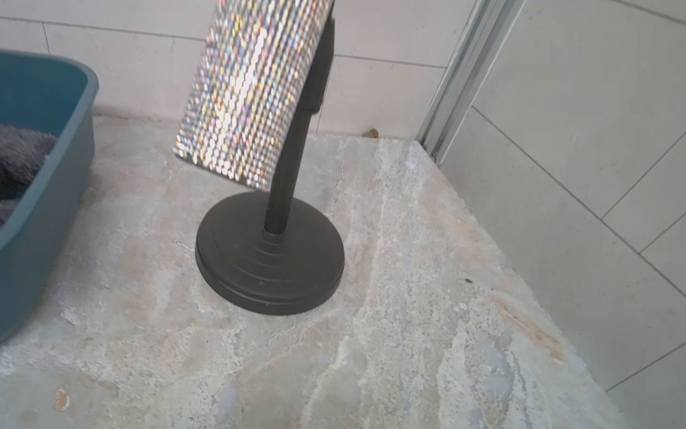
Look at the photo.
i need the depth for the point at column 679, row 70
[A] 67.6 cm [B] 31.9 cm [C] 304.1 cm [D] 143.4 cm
B
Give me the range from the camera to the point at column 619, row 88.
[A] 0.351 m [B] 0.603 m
A
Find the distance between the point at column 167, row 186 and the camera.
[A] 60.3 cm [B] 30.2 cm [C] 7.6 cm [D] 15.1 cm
B
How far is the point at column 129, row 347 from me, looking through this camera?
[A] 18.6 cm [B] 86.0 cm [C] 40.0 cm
A
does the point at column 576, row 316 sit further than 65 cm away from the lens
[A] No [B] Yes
A
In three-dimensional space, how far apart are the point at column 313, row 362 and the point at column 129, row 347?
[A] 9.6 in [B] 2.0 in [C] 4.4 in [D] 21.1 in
C
